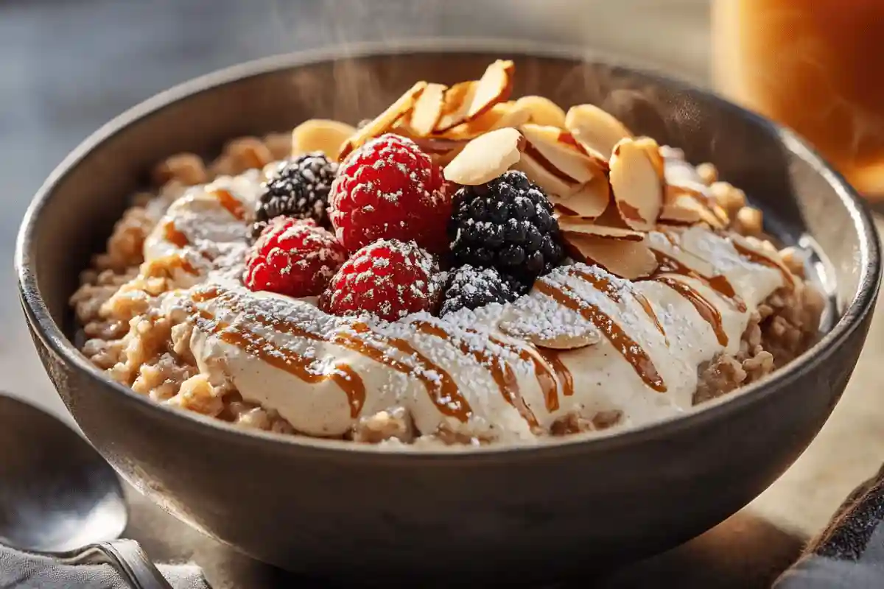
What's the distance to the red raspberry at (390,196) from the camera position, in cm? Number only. 29.0
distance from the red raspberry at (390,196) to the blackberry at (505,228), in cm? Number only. 2.1
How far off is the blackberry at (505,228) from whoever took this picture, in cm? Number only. 28.8
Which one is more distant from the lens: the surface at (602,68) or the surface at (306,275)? surface at (602,68)
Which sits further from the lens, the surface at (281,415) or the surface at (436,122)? surface at (436,122)
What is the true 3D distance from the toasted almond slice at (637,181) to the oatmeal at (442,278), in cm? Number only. 4.6
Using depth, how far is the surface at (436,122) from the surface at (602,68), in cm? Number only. 7.0
